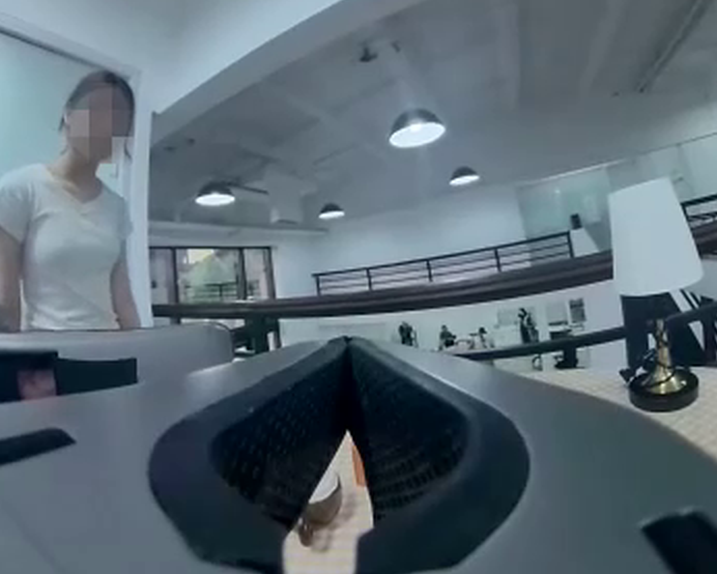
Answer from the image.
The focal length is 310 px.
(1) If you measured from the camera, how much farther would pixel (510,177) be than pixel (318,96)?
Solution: Compared with pixel (318,96), pixel (510,177) is farther from the lens by 1.52 m.
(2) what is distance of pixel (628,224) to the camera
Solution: Looking through the camera, pixel (628,224) is about 0.38 m away.
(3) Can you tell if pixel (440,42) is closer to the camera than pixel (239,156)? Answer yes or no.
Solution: yes
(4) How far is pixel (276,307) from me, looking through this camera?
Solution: Looking through the camera, pixel (276,307) is about 1.21 m away.
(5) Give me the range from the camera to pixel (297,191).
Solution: Relative to the camera, pixel (297,191) sits at a depth of 4.83 m.
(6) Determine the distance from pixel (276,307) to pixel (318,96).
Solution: The estimated distance from pixel (318,96) to pixel (276,307) is 3.15 m.
